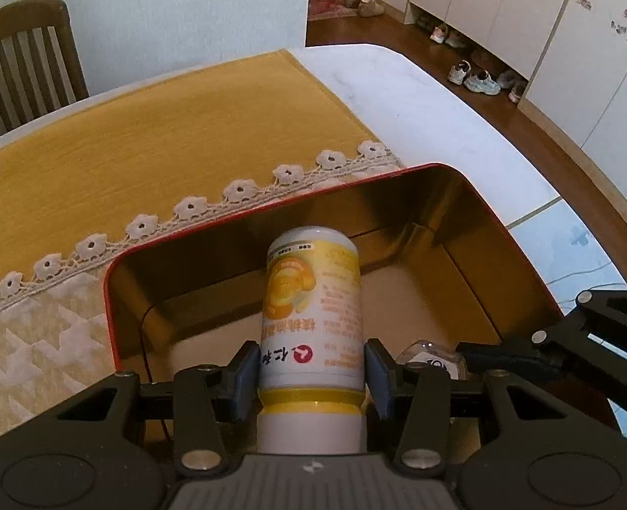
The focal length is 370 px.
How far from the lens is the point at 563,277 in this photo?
23.7cm

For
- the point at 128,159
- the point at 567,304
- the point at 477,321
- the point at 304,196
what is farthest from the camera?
the point at 128,159

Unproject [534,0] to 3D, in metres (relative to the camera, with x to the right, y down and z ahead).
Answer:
(1.065, -1.229, 1.258)

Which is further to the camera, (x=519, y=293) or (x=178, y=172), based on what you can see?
(x=178, y=172)

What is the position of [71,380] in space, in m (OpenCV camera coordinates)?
(-0.135, 0.070, 0.170)

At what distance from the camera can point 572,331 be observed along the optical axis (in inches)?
4.82

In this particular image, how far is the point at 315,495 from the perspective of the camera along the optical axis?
5.0 centimetres

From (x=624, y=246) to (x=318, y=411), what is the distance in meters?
1.81

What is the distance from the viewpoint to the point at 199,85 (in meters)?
0.31

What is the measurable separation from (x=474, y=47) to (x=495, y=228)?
89.13 inches

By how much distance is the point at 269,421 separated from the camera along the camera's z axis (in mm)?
125

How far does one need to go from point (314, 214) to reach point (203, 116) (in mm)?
171

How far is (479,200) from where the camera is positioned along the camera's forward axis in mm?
178

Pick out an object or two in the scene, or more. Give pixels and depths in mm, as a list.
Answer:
- red tin (481, 205): 178 mm
- yellow can (312, 305): 144 mm

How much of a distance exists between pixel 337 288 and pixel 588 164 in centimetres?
190.9

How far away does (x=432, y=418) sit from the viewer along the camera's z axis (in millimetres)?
75

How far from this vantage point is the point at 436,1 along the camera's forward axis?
179.4 centimetres

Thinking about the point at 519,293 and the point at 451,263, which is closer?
the point at 519,293
